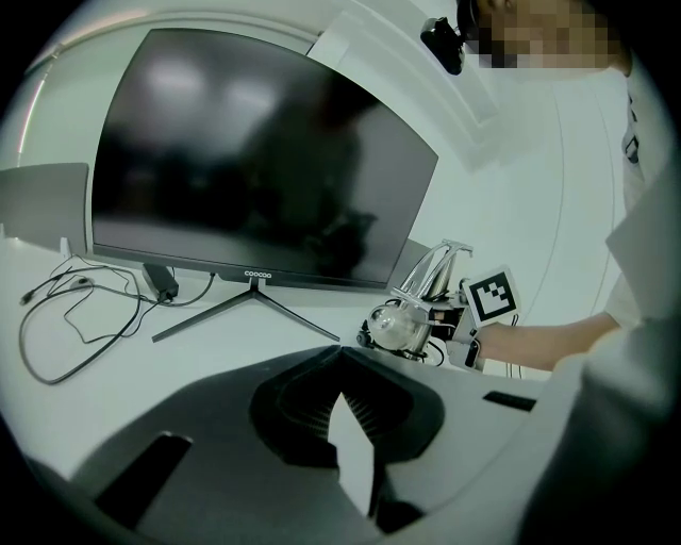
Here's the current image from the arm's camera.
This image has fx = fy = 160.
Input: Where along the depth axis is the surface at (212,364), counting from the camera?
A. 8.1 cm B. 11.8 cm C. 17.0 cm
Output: C. 17.0 cm
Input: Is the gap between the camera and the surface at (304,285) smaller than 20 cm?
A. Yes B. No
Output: B. No
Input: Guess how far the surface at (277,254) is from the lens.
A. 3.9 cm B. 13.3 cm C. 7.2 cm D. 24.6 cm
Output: D. 24.6 cm
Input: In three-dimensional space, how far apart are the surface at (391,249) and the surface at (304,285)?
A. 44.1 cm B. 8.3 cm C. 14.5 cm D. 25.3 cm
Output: D. 25.3 cm
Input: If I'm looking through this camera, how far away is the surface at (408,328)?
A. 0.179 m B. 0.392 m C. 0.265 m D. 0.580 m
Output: A. 0.179 m
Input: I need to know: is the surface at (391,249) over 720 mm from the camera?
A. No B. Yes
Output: A. No
